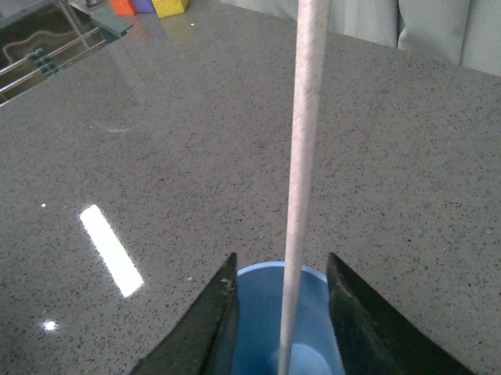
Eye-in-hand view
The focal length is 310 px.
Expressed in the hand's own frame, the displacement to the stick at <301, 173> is 0.00 metres to the right, 0.03 metres up and 0.01 metres back.
